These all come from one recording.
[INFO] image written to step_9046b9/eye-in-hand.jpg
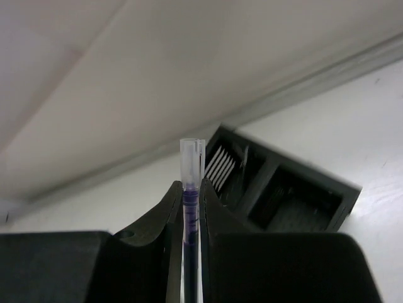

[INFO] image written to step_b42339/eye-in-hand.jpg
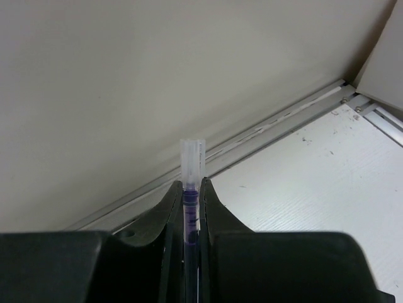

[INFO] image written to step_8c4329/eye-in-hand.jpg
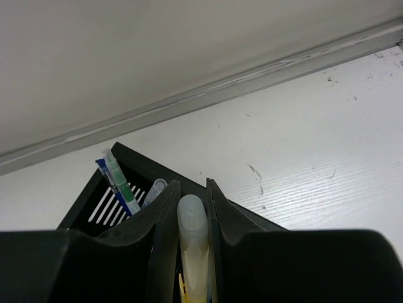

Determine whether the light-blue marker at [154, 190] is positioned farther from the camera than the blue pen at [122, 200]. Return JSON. {"result": false}
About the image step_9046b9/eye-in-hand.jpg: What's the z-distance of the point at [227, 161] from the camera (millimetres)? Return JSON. {"result_mm": 380}
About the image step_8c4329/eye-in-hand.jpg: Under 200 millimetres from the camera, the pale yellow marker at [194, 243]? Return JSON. {"result": true}
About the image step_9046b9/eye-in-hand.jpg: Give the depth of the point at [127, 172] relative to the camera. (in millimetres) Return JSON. {"result_mm": 583}
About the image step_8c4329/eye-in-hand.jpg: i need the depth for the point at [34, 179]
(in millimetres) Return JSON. {"result_mm": 404}
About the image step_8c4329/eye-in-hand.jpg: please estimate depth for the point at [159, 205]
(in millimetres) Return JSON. {"result_mm": 102}
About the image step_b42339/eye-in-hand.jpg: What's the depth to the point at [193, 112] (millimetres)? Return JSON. {"result_mm": 324}
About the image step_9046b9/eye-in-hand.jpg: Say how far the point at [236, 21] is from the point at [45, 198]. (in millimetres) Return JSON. {"result_mm": 662}
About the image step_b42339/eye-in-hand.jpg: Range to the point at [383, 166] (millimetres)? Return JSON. {"result_mm": 361}
